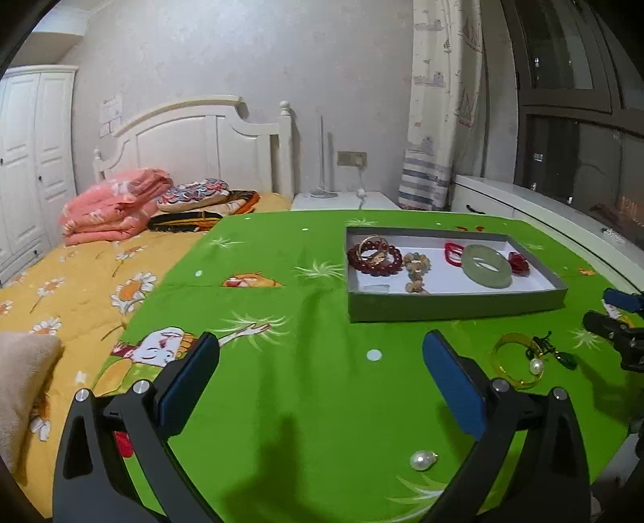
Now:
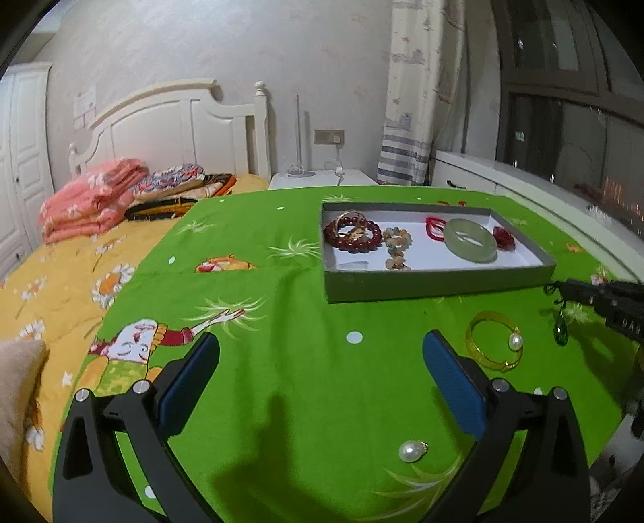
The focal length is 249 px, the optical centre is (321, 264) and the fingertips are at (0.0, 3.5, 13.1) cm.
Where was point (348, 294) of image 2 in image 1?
[369, 314]
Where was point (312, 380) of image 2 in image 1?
[332, 392]
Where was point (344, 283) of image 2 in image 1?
[366, 304]
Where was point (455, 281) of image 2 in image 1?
[471, 305]
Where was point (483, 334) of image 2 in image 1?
[504, 356]
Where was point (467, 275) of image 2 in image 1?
[482, 300]
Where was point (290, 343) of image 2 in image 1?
[313, 358]
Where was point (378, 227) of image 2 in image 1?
[399, 252]
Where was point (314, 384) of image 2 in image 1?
[334, 395]
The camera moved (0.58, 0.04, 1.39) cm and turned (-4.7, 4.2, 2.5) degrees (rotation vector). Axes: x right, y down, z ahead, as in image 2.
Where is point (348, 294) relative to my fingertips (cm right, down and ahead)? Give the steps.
Match in image 1: (369, 314)
Lens distortion: small
Corrected for the turn = (369, 314) rotated by (4.7, -4.2, -2.5) degrees = (351, 291)
Parallax in x = 351 - 348 = 3 px, too small to triangulate
Estimated depth ≈ 20.9 cm
Right of the camera = (x - centre x) · depth / focal length = (348 - 321) · 20.9 / 249 = 2.3 cm
Down from the camera = (y - centre y) · depth / focal length = (294 - 264) · 20.9 / 249 = 2.5 cm
From the fingertips = (right, down, depth) - fingertips = (2.3, 2.5, 20.9) - (0.0, 3.5, 13.1) = (2.3, -1.0, 7.8) cm
Between the fingers? no
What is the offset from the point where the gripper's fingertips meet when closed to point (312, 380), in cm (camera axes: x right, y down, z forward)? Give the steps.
Match in image 1: (332, 392)
Lens distortion: too large to triangulate
Estimated depth ≈ 15.1 cm
Right of the camera ≈ -0.6 cm
Down from the camera ≈ 7.6 cm
From the fingertips = (right, down, depth) - fingertips = (-0.6, 7.6, 15.1) - (0.0, 3.5, 13.1) = (-0.6, 4.1, 2.0) cm
Between the fingers? no
